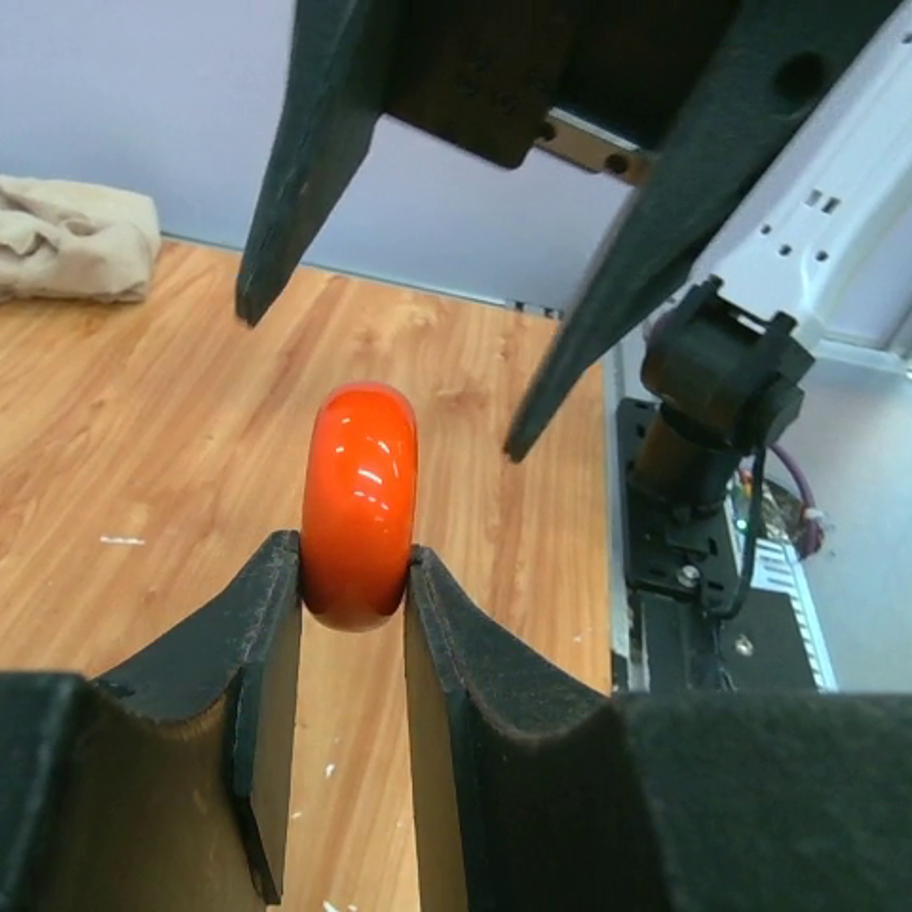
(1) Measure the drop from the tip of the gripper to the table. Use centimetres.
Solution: The drop is 23.2 centimeters.
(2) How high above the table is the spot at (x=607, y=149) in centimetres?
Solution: Its height is 28.9 centimeters.
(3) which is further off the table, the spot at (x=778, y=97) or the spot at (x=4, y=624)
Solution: The spot at (x=778, y=97) is higher.
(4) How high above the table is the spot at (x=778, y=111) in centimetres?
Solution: Its height is 31.4 centimeters.
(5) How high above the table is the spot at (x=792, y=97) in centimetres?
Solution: It's 31.6 centimeters up.
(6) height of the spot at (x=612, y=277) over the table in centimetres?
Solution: It's 28.4 centimeters up.
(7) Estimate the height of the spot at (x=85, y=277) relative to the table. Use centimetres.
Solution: It's 3.4 centimeters up.
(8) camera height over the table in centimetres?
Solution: The camera is at 34.5 centimeters.
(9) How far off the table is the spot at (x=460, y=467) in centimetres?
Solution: Its height is 0.0 centimeters.
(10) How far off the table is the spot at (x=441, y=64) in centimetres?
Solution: Its height is 30.1 centimeters.
